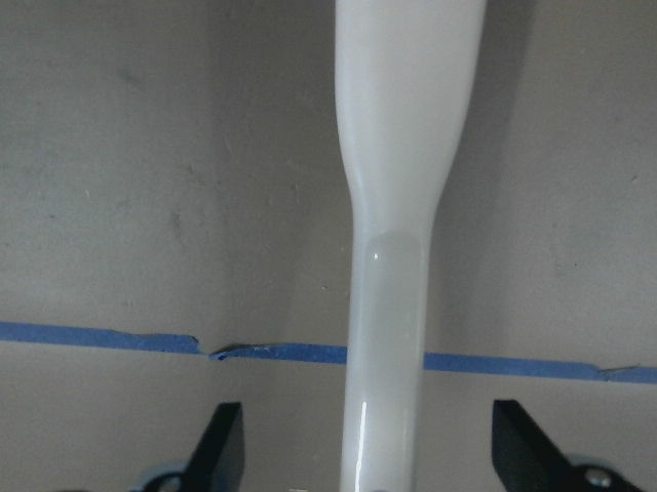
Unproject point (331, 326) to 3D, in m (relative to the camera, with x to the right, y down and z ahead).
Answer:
(-0.002, 0.038, 0.218)

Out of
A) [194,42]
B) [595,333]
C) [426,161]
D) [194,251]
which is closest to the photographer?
[426,161]

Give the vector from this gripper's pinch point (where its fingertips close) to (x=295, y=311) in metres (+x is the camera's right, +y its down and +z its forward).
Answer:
(-0.029, -0.029, 0.054)

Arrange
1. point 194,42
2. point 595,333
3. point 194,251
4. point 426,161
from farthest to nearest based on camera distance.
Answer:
point 595,333 → point 194,251 → point 194,42 → point 426,161

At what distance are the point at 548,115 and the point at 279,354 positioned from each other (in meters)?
0.154

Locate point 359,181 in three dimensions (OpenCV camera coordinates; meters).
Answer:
(0.007, -0.018, 0.139)

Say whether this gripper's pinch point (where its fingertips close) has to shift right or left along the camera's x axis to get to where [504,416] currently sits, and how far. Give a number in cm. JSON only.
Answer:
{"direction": "right", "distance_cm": 3.9}

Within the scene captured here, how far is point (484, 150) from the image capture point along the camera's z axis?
0.187 meters

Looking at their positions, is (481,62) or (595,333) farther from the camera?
(595,333)

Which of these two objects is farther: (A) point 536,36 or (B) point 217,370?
(B) point 217,370

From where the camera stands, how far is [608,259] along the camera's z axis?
0.208 meters

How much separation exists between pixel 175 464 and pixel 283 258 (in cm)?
13.3

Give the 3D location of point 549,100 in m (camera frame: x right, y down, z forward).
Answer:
(0.082, -0.054, 0.181)

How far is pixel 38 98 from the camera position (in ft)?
0.576

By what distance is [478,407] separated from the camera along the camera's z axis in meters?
0.239

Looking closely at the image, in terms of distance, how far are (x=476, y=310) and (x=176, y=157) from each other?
146mm

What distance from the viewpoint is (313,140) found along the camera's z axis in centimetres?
18.4

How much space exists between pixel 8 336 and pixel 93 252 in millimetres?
62

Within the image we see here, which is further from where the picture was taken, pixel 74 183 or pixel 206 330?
pixel 206 330

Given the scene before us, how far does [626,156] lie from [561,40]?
0.055m

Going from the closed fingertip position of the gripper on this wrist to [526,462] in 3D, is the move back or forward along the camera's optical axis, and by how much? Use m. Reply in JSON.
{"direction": "back", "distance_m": 0.036}

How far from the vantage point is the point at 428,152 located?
135mm

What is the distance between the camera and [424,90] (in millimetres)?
130

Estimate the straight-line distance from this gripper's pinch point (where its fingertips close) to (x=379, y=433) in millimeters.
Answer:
14

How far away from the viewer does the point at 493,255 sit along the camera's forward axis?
20.6 cm

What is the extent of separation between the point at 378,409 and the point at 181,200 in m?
0.112

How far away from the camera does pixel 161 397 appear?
23.1cm
